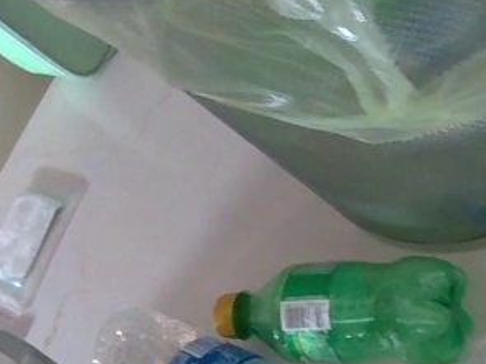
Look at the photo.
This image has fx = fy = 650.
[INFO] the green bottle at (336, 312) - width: 57 mm.
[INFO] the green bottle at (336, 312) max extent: 158 mm.
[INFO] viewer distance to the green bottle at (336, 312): 363 mm.
